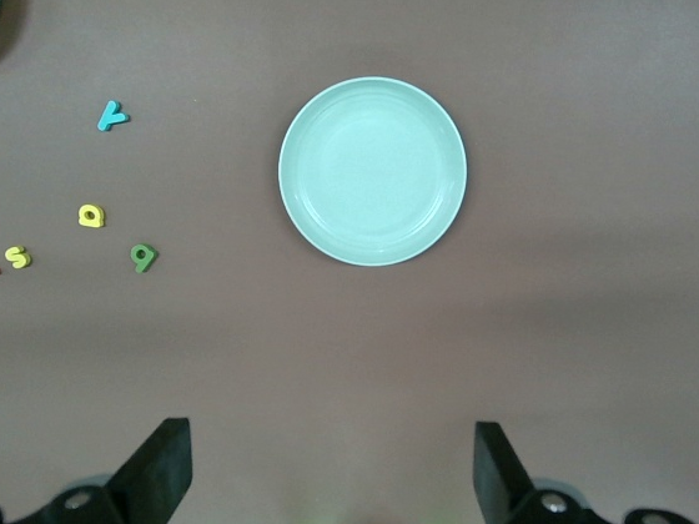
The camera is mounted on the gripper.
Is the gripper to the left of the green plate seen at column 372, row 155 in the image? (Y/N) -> Y
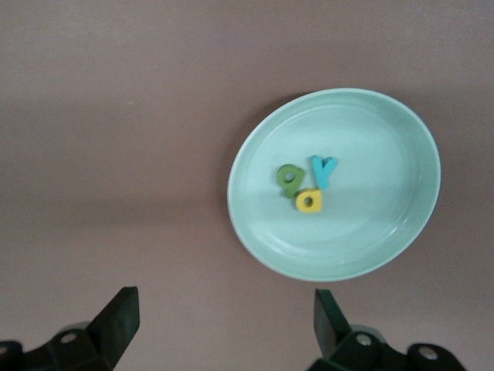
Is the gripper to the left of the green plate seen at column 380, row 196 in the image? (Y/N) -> Y
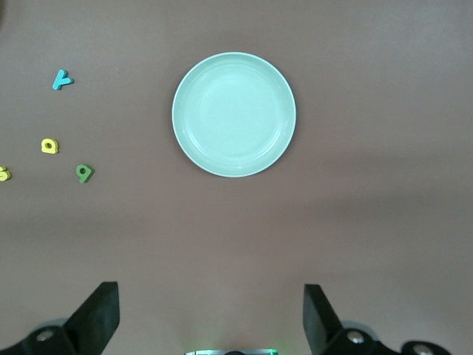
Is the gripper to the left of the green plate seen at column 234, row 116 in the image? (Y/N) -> Y
